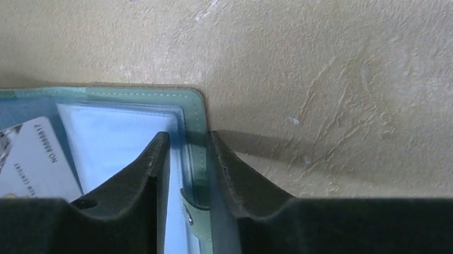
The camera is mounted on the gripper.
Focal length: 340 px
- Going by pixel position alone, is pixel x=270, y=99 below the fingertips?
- No.
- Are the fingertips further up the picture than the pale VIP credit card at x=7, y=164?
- Yes.
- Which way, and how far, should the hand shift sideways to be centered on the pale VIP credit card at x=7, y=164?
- Around 9 cm left.
